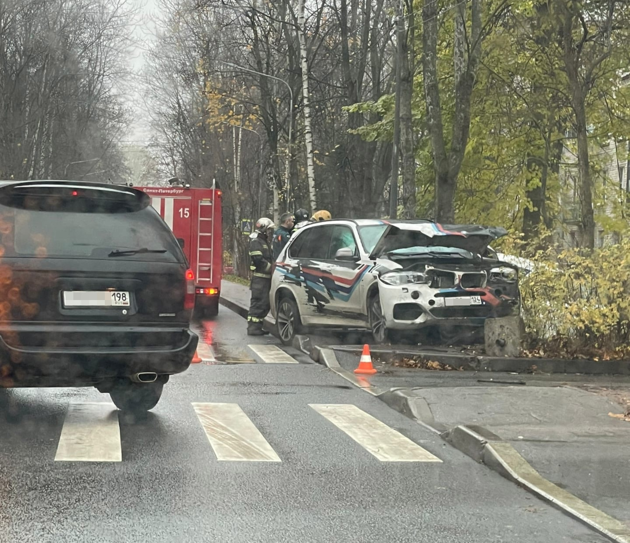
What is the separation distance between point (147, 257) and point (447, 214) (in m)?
13.8

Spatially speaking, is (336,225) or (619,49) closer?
(336,225)

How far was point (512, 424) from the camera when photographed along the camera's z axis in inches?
324

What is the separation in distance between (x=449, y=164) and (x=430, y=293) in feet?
27.5

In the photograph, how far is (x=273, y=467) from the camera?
21.6ft

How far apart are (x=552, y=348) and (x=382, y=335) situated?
85.4 inches

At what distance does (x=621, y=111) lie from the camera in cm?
2578

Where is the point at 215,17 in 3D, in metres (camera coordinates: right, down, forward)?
(-3.76, -9.59, 37.50)

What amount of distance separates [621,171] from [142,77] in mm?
27993

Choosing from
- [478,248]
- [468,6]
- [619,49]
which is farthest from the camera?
[468,6]

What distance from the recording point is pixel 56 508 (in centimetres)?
528

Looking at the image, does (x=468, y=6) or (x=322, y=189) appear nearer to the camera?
(x=468, y=6)

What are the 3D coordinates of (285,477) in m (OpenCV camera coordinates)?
(-0.19, 1.31, 6.30)

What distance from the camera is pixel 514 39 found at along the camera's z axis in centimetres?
2298

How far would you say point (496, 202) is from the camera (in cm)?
2772

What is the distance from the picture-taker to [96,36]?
52156mm

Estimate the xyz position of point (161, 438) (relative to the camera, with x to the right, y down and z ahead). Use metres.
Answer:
(-1.13, 1.23, 7.32)

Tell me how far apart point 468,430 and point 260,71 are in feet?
89.2

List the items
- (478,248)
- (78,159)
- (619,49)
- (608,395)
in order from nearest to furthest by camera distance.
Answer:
(608,395)
(478,248)
(619,49)
(78,159)

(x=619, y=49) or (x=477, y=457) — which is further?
(x=619, y=49)

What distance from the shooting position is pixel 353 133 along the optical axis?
2762 centimetres

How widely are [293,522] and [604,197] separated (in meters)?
25.1

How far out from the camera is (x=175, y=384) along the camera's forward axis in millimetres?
10156
